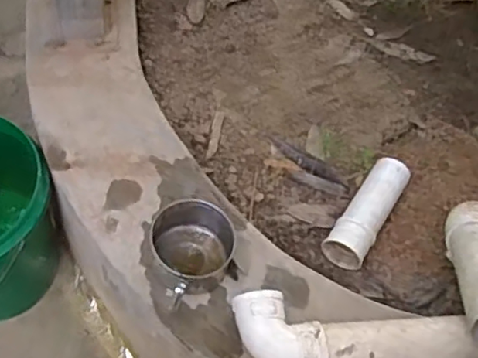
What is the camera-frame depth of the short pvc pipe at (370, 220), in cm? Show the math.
Edge pixels: (397, 159), (336, 266)
Real span parallel to the image plane: about 24.7 cm
Apparent span = sqrt((397 - 336)^2 + (266 - 159)^2) = 123 px
Focal length: about 620 px
Depth = focal length * real span / apparent span = 620 * 24.7 / 123 = 124.5 cm
